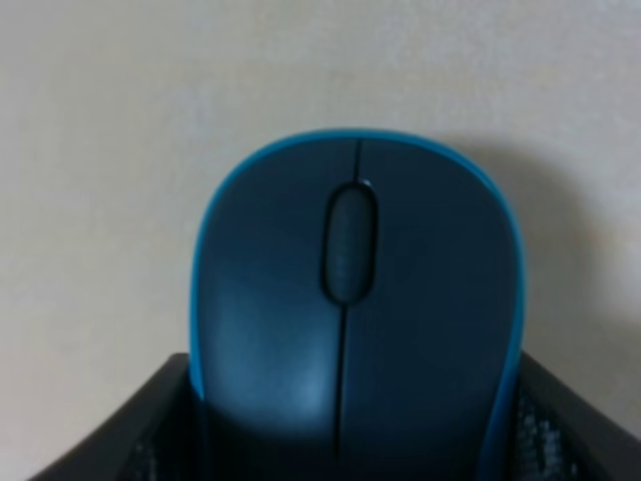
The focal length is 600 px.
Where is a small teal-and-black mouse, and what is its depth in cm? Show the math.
Pixel: (356, 302)
Endpoints: (191, 304), (523, 306)
Span in pixels = √((523 - 191)² + (306 - 304)²) = 332 px
Physical span ≈ 5.8 cm
Depth = focal length · physical span / span in pixels = 600 · 5.8 / 332 = 10.5 cm
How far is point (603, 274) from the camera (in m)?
0.161
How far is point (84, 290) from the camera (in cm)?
17.9
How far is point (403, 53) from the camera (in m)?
0.157
